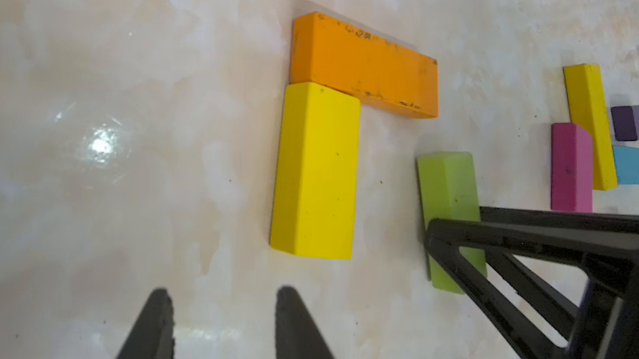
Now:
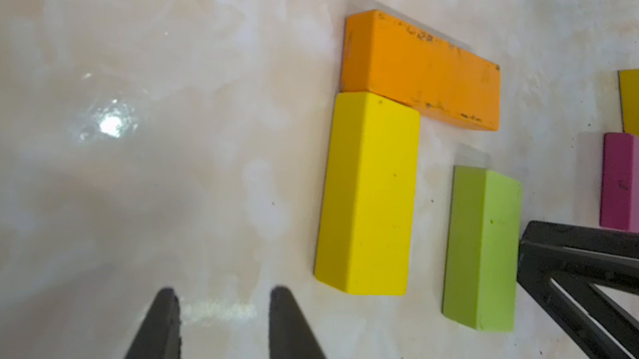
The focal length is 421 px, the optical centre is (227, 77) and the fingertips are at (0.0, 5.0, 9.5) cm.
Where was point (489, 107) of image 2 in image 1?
[428, 97]
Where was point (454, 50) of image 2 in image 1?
[391, 46]
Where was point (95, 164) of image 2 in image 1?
[71, 144]
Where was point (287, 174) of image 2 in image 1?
[242, 154]
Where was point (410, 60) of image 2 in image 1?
[349, 55]
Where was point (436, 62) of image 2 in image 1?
[374, 57]
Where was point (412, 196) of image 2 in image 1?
[356, 173]
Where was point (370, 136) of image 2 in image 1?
[314, 120]
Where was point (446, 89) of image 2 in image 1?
[385, 80]
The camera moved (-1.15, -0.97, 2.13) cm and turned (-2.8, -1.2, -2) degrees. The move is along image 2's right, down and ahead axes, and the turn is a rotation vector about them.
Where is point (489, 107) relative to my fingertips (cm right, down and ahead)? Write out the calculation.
Match in image 1: (428, 97)
Lens distortion: small
Without the rotation = (428, 97) rotated by (2.8, 1.2, 2) degrees = (438, 84)
Disparity in x = 438 - 489 = -51 px
Pixels from centre = 438 - 227 = 211 px
Depth = (focal length × move right - pixels from centre × move ahead) / disparity = (421 × (-1.15) - 211 × 2.13) / (-51) = (-484.15 - 449.43) / (-51) = -933.58 / (-51) = 18.3 cm
Right of the camera = (x - centre x) × depth / focal length = (489 - 227) × 18.3 / 421 = 11.4 cm
Down from the camera = (y - centre y) × depth / focal length = (107 - 77) × 18.3 / 421 = 1.3 cm
From the fingertips = (right, down, depth) - fingertips = (11.4, 1.3, 18.3) - (0.0, 5.0, 9.5) = (11.4, -3.7, 8.8) cm
Would the fingertips close on that exact spot? no
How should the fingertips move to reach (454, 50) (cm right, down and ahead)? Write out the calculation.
Match in image 1: (391, 46)
Lens distortion: small
Without the rotation = (391, 46) rotated by (2.8, 1.2, 2) degrees = (403, 31)
Disparity in x = 403 - 454 = -51 px
Pixels from centre = 403 - 227 = 176 px
Depth = (focal length × move right - pixels from centre × move ahead) / disparity = (421 × (-1.15) - 176 × 2.13) / (-51) = (-484.15 - 374.88) / (-51) = -859.03 / (-51) = 16.8 cm
Right of the camera = (x - centre x) × depth / focal length = (454 - 227) × 16.8 / 421 = 9.1 cm
Down from the camera = (y - centre y) × depth / focal length = (50 - 77) × 16.8 / 421 = -1.1 cm
From the fingertips = (right, down, depth) - fingertips = (9.1, -1.1, 16.8) - (0.0, 5.0, 9.5) = (9.1, -6.1, 7.3) cm
Would the fingertips close on that exact spot? no
